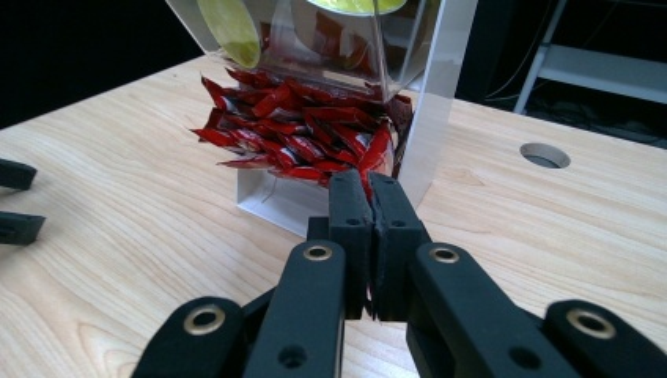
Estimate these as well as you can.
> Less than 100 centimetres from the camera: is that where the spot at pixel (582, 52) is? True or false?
false
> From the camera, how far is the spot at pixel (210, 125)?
approx. 22.3 centimetres
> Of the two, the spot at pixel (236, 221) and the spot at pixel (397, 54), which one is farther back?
the spot at pixel (236, 221)
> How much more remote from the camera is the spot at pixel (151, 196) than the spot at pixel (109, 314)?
approx. 9.1 centimetres
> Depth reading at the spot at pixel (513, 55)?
approx. 164.5 centimetres
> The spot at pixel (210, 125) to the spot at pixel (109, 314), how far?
approx. 14.1 centimetres
